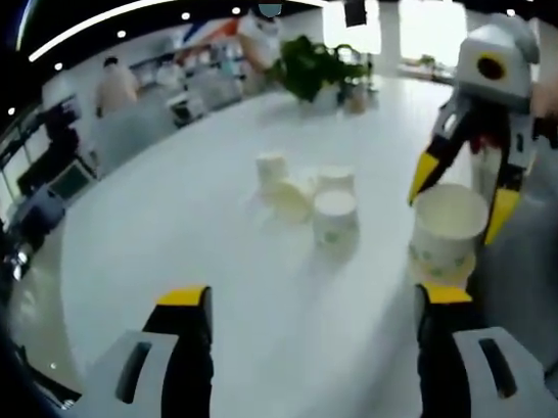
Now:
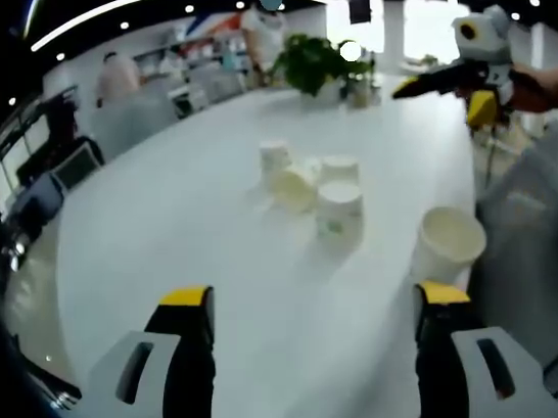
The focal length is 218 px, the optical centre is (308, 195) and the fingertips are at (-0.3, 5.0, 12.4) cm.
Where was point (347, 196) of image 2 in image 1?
[342, 209]
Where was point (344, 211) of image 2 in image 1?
[340, 222]
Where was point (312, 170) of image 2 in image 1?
[309, 181]
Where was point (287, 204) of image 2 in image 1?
[285, 214]
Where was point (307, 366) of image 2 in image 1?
[307, 371]
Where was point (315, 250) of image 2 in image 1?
[312, 260]
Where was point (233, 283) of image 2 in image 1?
[232, 289]
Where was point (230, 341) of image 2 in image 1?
[231, 346]
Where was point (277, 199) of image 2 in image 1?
[275, 209]
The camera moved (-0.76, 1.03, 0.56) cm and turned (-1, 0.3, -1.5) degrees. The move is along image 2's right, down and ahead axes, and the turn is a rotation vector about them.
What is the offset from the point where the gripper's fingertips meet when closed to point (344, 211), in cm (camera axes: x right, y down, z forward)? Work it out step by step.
In image 1: (340, 222)
Lens distortion: small
Corrected for the turn = (340, 222) rotated by (1, -0.3, 1.5) degrees = (338, 219)
Parallax in y = 219 - 211 = 8 px, too small to triangulate
Estimated depth ≈ 24.4 cm
Right of the camera = (x - centre x) * depth / focal length = (344 - 308) * 24.4 / 218 = 4.0 cm
Down from the camera = (y - centre y) * depth / focal length = (211 - 195) * 24.4 / 218 = 1.8 cm
From the fingertips = (right, down, depth) - fingertips = (4.0, 1.8, 24.4) - (-0.3, 5.0, 12.4) = (4.3, -3.2, 12.0) cm
Between the fingers? no
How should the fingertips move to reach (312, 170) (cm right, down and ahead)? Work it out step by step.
In image 1: (309, 181)
Lens distortion: small
Corrected for the turn = (309, 181) rotated by (1, -0.3, 1.5) degrees = (308, 177)
Parallax in y = 177 - 170 = 7 px, too small to triangulate
Estimated depth ≈ 34.1 cm
Right of the camera = (x - centre x) * depth / focal length = (312 - 308) * 34.1 / 218 = 0.6 cm
Down from the camera = (y - centre y) * depth / focal length = (170 - 195) * 34.1 / 218 = -3.9 cm
From the fingertips = (right, down, depth) - fingertips = (0.6, -3.9, 34.1) - (-0.3, 5.0, 12.4) = (0.9, -8.9, 21.7) cm
Between the fingers? no
